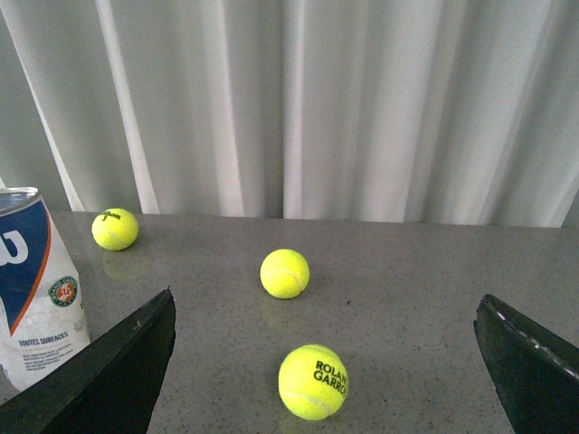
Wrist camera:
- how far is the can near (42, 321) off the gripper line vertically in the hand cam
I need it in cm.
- In the wrist view, the vertical jog that puts the tool tip in line with the can near (42, 321) is 16.8 cm down.
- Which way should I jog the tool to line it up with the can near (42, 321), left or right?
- In this image, the can near (42, 321) sits on the gripper's left.
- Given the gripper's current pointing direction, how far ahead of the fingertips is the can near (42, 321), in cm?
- Depth-wise, along the approach, the can near (42, 321) lies in front of the fingers by 15.5 cm.
